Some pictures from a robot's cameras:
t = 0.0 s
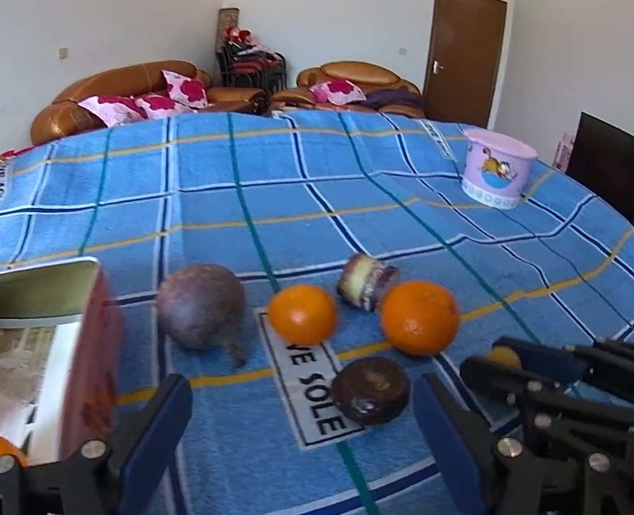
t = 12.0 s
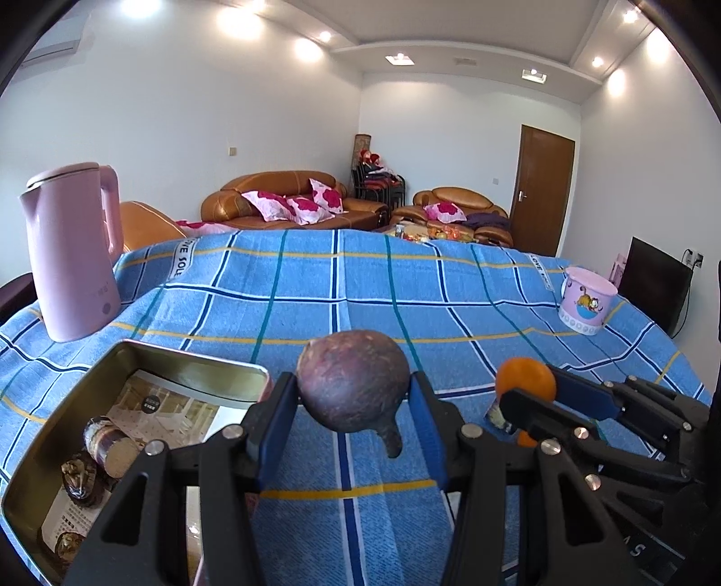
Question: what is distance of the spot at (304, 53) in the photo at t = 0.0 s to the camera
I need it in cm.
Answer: 369.3 cm.

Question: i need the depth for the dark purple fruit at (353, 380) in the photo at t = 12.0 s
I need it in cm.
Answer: Roughly 9.9 cm.

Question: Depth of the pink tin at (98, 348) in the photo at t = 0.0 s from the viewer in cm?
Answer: The camera is 13.7 cm from the pink tin at (98, 348) in the photo at t = 0.0 s.

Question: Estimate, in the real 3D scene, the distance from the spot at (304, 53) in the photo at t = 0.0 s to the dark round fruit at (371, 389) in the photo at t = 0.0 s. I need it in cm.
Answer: 438.4 cm or so.

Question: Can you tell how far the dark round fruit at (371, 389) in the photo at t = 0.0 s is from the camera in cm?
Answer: About 14.5 cm.

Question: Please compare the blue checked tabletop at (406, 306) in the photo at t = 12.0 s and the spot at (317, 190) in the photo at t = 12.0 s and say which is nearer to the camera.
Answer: The closer one is the blue checked tabletop at (406, 306) in the photo at t = 12.0 s.

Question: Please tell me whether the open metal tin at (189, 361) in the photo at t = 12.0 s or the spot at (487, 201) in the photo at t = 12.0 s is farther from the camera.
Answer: The spot at (487, 201) in the photo at t = 12.0 s.

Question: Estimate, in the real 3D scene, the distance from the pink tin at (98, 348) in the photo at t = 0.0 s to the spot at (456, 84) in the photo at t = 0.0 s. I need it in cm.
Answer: Around 444.8 cm, point to point.

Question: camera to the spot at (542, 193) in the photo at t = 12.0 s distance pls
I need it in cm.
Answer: 310.6 cm or so.

